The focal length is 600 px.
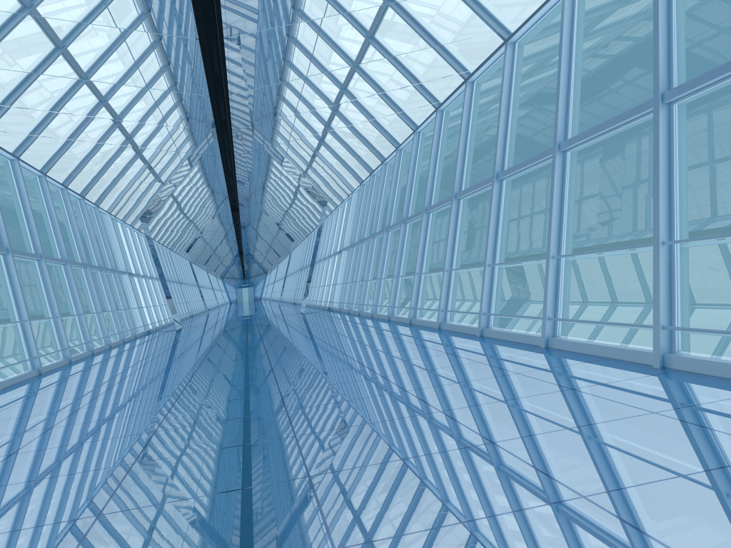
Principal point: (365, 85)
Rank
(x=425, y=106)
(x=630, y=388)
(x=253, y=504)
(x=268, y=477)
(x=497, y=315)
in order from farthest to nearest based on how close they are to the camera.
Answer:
(x=425, y=106)
(x=497, y=315)
(x=630, y=388)
(x=268, y=477)
(x=253, y=504)

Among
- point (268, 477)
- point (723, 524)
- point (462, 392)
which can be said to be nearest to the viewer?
point (723, 524)

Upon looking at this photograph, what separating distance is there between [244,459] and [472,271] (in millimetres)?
25340

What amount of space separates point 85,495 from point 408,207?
39.8 feet

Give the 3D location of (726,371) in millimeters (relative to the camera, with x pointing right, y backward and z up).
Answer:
(2505, -4195, -1984)

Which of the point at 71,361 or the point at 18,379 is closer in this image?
the point at 18,379

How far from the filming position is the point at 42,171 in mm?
15191

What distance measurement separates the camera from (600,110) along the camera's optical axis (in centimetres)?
4230

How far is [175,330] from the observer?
22.1 meters

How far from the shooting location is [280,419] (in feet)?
14.9

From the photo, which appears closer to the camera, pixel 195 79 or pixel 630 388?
pixel 630 388

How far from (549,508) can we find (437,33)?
6.72 metres

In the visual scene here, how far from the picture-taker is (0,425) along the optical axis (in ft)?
19.1

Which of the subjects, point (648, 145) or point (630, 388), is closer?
point (630, 388)

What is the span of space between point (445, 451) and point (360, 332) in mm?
8729

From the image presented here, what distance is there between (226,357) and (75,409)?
390 centimetres

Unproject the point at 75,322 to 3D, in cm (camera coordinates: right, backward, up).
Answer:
(-1214, -2529, -990)

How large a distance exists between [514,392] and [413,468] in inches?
70.8

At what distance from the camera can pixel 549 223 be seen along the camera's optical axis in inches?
282

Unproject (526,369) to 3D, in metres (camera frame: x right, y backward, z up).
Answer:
(1.45, -5.46, -2.56)

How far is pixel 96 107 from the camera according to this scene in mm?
9271

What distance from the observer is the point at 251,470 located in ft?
10.9

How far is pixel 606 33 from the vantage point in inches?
1828
